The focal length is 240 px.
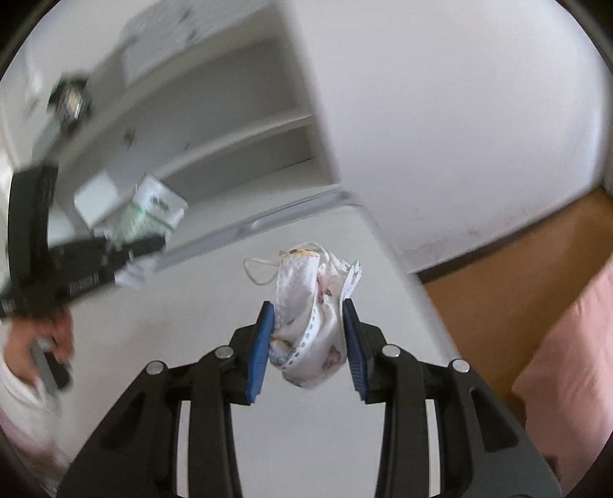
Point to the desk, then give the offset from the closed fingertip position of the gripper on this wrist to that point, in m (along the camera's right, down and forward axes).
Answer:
(191, 306), offset (-0.153, 0.034, 0.143)

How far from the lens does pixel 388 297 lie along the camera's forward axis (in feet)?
0.691

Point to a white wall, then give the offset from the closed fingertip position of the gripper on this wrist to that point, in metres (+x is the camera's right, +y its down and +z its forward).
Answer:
[440,114], offset (0.327, -0.379, 0.320)

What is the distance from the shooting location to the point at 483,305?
76.1cm

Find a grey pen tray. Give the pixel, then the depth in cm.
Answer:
[267, 222], 35.5 cm

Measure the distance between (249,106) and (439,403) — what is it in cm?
49.4

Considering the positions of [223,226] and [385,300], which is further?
[223,226]

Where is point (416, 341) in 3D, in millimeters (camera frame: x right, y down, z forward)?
(89, 75, 172)

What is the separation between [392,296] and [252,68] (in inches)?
17.57

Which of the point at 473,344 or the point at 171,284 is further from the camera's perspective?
the point at 473,344

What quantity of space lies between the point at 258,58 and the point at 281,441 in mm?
546

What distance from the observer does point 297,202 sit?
0.372m

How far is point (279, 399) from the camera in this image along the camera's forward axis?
16.9 centimetres

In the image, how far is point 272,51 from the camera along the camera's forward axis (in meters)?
0.317

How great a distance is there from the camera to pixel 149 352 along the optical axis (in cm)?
23.2

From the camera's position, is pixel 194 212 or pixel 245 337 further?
pixel 194 212

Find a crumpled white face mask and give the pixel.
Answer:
[310,313]

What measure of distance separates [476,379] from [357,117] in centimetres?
51.4

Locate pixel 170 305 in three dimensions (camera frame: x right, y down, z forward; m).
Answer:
(-0.193, 0.075, 0.282)

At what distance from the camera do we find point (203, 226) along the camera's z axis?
411 mm

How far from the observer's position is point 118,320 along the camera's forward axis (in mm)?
290
